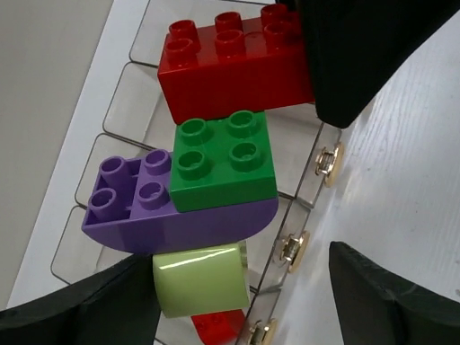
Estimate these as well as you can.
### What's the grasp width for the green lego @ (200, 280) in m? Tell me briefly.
0.031 metres or so.

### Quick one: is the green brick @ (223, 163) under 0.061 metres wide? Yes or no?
Yes

